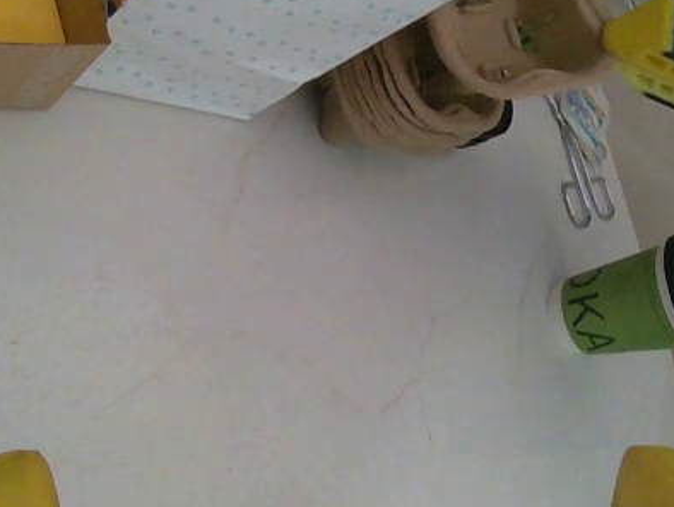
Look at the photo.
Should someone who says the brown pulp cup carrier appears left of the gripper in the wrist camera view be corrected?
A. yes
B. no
A.

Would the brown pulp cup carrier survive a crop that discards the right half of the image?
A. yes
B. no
B.

